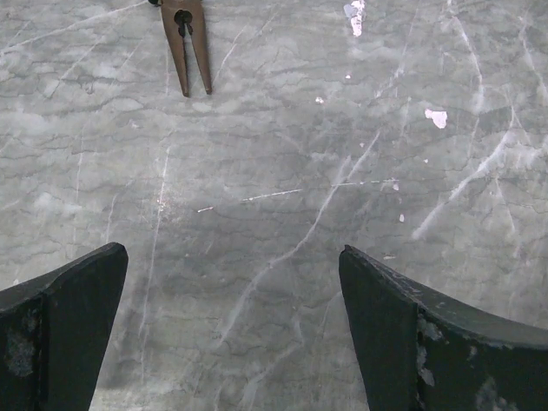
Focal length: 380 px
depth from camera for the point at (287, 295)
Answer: 16.9 cm
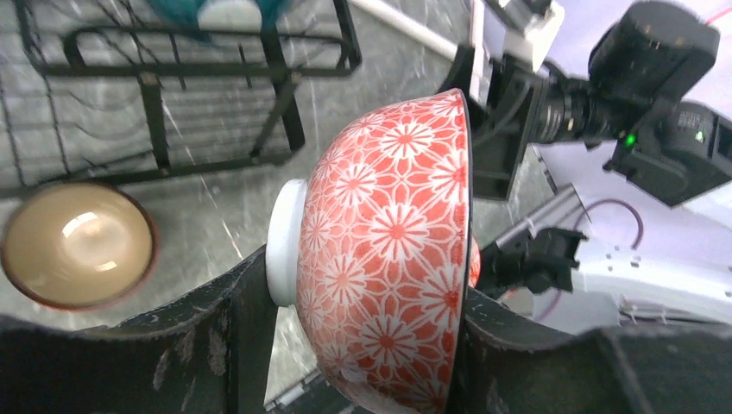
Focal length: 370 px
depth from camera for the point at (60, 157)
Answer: 39.0 cm
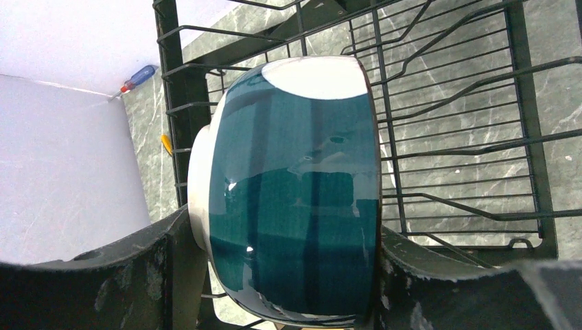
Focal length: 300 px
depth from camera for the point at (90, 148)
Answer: 59.3 cm
